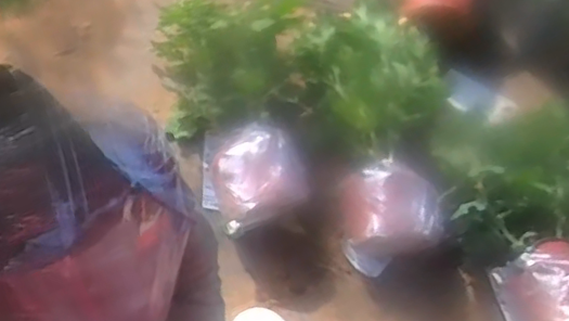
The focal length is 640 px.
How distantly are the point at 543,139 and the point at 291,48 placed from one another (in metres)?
0.40

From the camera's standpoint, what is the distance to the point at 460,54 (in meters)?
1.14

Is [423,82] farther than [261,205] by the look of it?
Yes

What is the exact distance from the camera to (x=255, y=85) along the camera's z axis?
936 millimetres

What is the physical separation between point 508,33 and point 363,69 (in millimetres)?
439

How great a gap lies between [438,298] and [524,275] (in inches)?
4.52

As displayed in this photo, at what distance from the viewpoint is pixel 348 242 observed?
0.91 metres

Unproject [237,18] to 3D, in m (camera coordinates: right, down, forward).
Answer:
(-0.072, -0.210, 0.932)

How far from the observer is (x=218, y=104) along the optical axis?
3.223 feet

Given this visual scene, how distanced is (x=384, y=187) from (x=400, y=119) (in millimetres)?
104

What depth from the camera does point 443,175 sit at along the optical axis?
94.6cm

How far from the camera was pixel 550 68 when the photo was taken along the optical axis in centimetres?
146.0

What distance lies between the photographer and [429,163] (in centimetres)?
94.5

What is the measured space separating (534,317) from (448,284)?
4.51 inches

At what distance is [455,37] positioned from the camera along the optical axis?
3.666 feet

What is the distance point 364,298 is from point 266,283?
13.6 centimetres

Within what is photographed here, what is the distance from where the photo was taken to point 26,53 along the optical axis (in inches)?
41.80

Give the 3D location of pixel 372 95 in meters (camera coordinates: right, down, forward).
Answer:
(0.125, -0.097, 0.969)

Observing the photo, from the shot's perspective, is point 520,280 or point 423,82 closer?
point 520,280

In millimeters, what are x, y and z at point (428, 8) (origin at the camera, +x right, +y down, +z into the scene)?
(239, -261, 1118)
